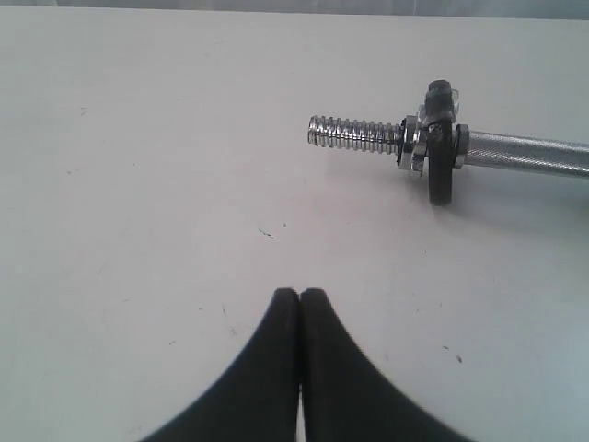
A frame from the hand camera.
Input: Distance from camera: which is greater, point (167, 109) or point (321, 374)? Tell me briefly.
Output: Point (167, 109) is more distant.
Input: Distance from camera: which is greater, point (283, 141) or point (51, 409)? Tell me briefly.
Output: Point (283, 141) is more distant.
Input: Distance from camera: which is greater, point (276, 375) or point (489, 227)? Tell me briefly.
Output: Point (489, 227) is more distant.
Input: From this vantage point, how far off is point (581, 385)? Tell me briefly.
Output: The camera is 24.3 cm from point (581, 385).
